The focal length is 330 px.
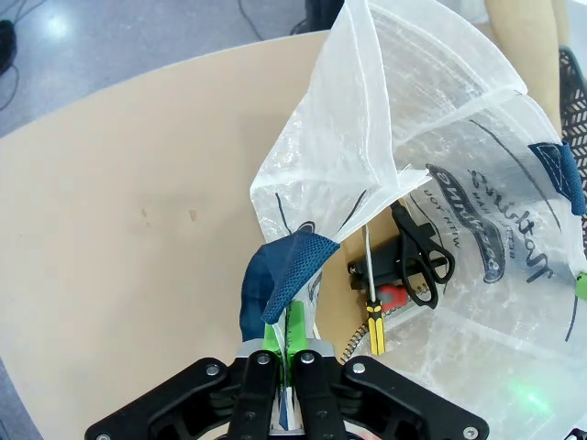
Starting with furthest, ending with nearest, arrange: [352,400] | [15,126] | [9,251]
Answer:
[15,126] > [9,251] > [352,400]

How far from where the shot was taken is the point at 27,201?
1.111 feet

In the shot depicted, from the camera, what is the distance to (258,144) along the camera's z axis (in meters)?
0.381

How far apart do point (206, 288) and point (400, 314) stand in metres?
0.230

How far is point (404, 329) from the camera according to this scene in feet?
1.207

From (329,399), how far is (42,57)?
184.0 cm

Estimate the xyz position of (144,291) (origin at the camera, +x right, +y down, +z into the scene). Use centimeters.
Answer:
(-17.6, 8.0, 36.3)

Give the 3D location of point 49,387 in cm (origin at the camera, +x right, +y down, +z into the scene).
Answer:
(-34.3, 22.9, 33.9)

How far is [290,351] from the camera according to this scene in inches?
4.52

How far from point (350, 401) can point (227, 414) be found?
4.2 cm

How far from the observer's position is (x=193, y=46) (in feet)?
4.064

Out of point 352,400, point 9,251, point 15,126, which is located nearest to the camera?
point 352,400

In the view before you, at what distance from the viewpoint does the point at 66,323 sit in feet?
1.138

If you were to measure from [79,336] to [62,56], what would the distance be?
58.27 inches

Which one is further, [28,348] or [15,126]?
[15,126]

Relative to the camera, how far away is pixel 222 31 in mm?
1255

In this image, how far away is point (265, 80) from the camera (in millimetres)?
381

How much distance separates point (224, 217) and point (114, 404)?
296 millimetres

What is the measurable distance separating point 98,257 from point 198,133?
0.631ft

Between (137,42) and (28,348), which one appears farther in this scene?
(137,42)

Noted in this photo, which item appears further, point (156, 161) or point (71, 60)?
point (71, 60)

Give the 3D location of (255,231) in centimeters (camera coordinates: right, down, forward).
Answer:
(-4.3, 0.8, 38.0)

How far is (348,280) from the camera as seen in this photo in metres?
0.387
